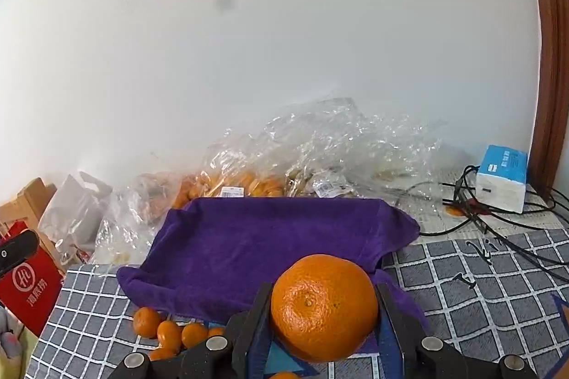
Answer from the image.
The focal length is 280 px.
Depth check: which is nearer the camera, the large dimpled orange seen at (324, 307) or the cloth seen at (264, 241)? The large dimpled orange
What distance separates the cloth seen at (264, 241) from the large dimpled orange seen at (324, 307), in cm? Approx. 32.8 centimetres
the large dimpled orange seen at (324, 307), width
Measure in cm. Approx. 3.9 centimetres
